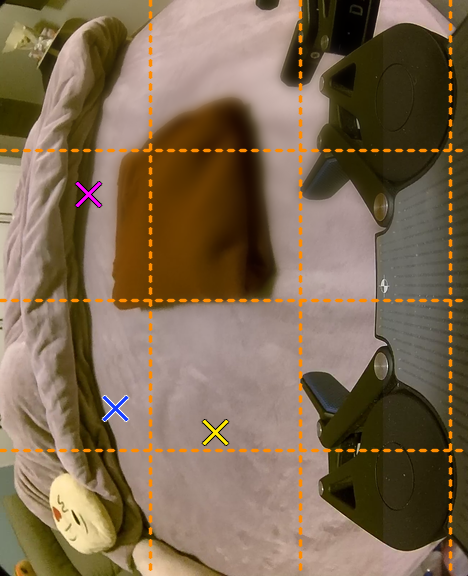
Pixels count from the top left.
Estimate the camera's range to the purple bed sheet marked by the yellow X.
It's roughly 32.8 centimeters from the lens.

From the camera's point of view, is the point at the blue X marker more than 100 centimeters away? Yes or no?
no

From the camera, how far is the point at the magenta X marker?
About 54.6 centimeters from the camera.

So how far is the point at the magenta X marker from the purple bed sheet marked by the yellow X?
Best guess: 57.3 centimeters.

